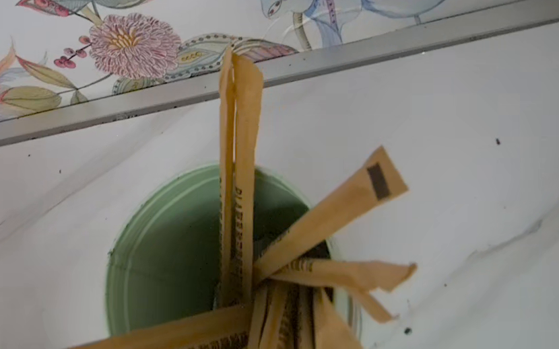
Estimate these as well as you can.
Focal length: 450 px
Pixel (485,221) has a depth from the camera of 13 inches.
The distance between the lens and pixel (473,292) is 13 inches.
Of pixel (93,103) and pixel (439,313), the one farther from the camera is pixel (93,103).
Between pixel (225,38) and pixel (462,138), the one closer to the camera is pixel (462,138).
The depth at pixel (426,130) is 14 inches.
The distance from pixel (485,221) to pixel (462,138) is 2 inches.
Straight-line distance, pixel (439,313) to pixel (225,38): 10 inches.
